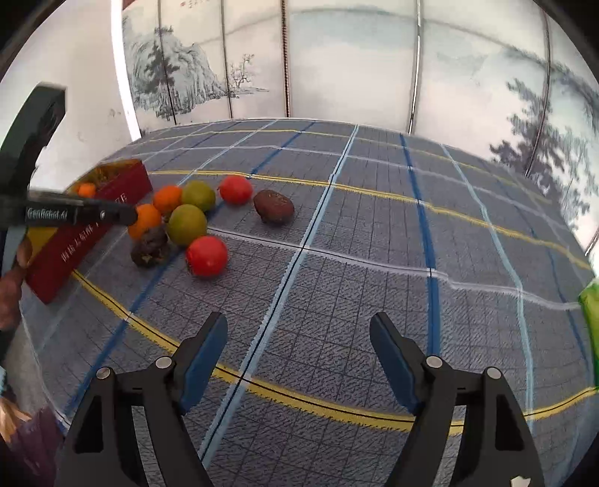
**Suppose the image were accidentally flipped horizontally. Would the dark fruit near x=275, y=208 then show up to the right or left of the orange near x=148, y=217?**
Left.

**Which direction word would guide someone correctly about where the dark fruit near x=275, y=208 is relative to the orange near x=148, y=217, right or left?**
Right.

